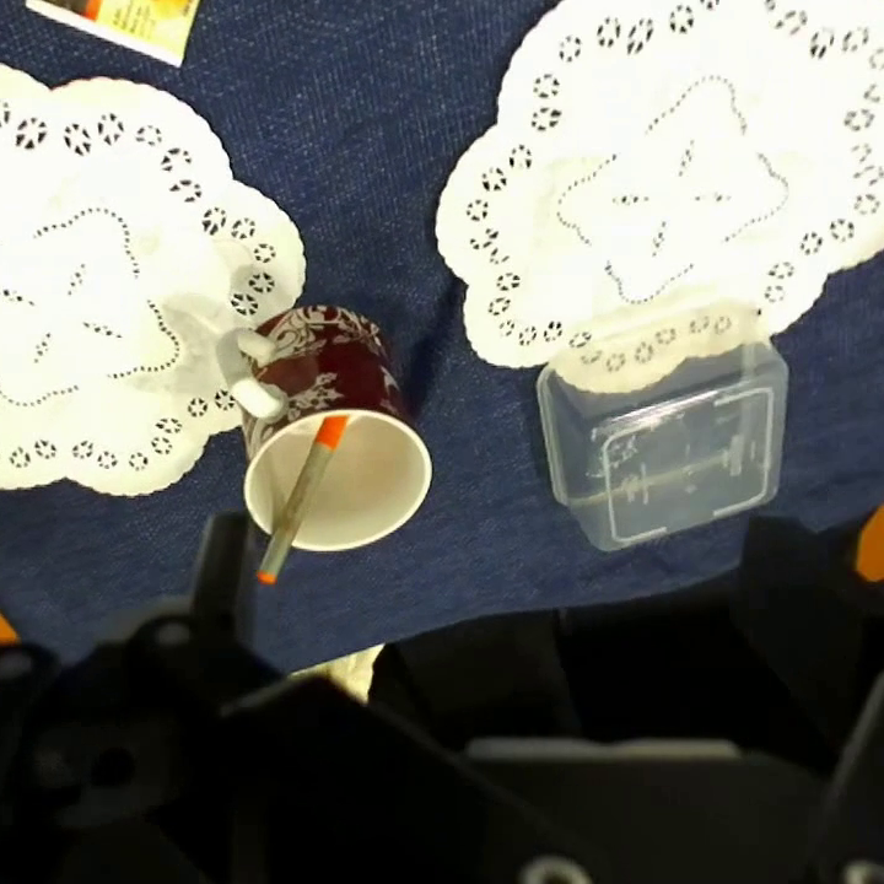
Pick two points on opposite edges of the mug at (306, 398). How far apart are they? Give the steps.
Physical size ≈ 12.5 cm
Opposite edges: (276, 317), (362, 545)
Apparent size = sqrt((362 - 276)^2 + (545 - 317)^2) = 244 px
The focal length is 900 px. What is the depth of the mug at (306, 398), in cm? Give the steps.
Distance = focal length * physical size / apparent size = 900 * 12.5 / 244 = 46.1 cm
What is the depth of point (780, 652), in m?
0.145
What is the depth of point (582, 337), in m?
0.509
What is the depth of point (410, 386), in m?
0.512
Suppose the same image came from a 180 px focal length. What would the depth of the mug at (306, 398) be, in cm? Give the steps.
Distance = focal length * physical size / apparent size = 180 * 12.5 / 244 = 9.2 cm
